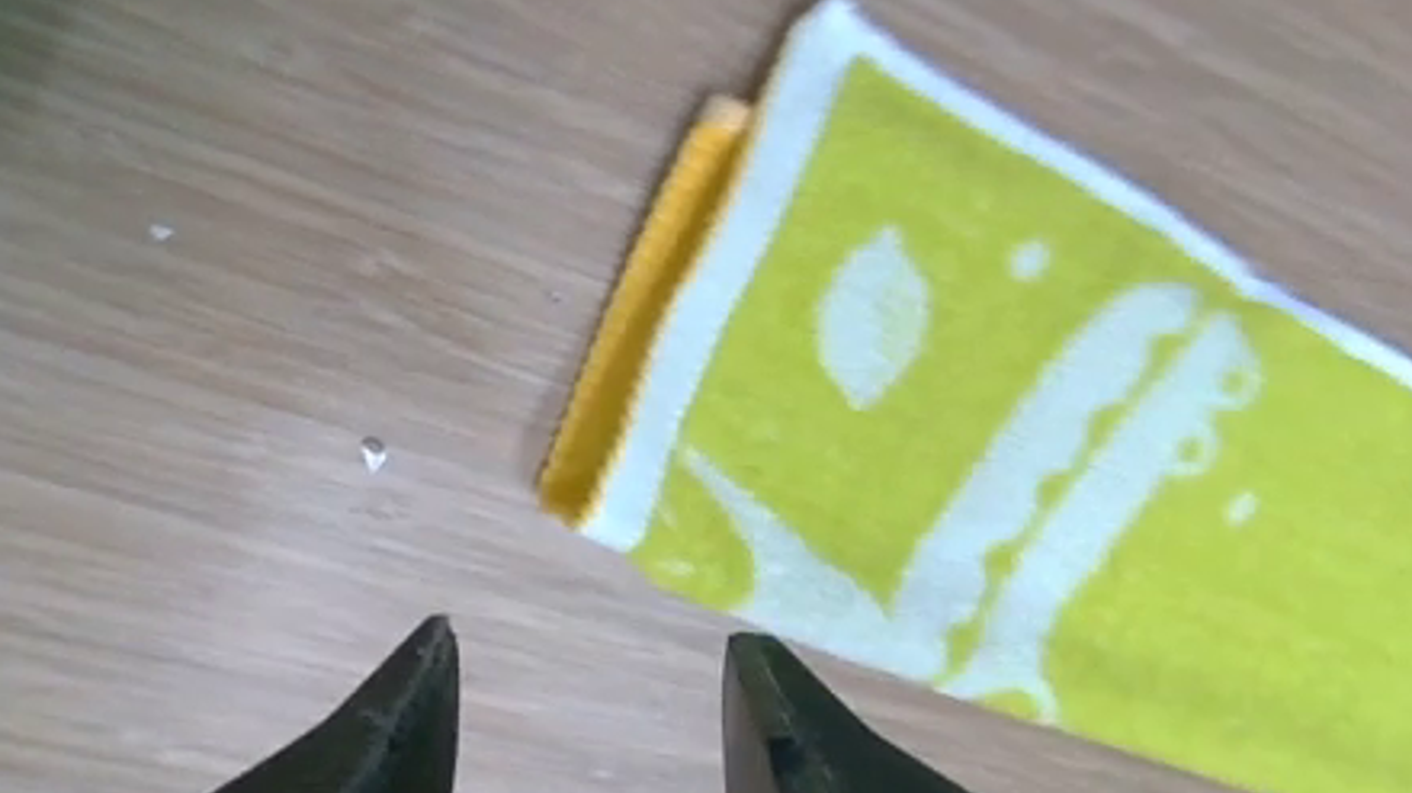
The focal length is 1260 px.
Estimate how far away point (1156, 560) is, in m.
0.333
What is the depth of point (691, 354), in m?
0.283
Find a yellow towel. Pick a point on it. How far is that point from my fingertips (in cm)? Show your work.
Where the fingertips would meet: pixel (600, 649), depth: about 14.9 cm
Yellow towel: pixel (929, 406), depth: about 30.6 cm
Forward = object depth - fingertip depth = 30.6 - 14.9 = 15.7 cm
Right of the fingertips: about 7.6 cm
Down from the fingertips: about -4.0 cm
Straight-line distance = sqrt(forward^2 + right^2 + down^2) = sqrt(15.7^2 + 7.6^2 + (-4.0)^2) = 17.9 cm
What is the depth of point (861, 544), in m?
0.310
